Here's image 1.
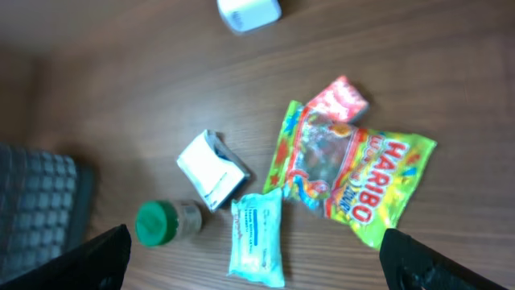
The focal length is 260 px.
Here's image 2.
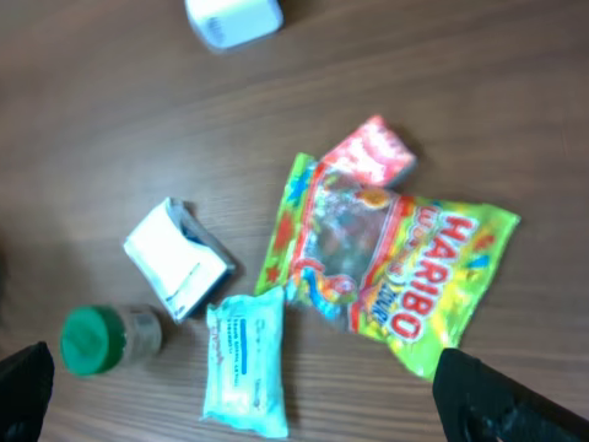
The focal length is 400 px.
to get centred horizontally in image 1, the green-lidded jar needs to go right.
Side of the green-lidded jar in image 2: left.
